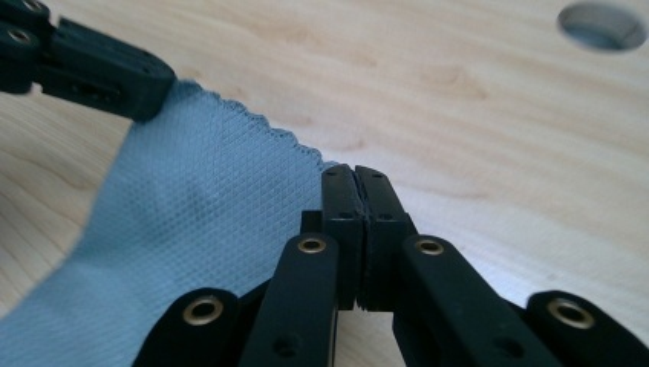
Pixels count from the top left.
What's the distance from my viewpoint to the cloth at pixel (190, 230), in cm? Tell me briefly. Roughly 13.0cm from the viewpoint.
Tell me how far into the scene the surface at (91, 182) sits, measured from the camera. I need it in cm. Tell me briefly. 17.9cm or so.
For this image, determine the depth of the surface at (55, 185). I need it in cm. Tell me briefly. Roughly 18.0cm.
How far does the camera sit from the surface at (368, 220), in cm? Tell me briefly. Close to 8.1cm.
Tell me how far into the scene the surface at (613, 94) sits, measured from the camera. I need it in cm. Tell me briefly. That's 18.3cm.
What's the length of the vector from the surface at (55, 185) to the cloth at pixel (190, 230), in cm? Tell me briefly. That's roughly 10.8cm.
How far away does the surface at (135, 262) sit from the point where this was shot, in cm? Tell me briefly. About 14.3cm from the camera.
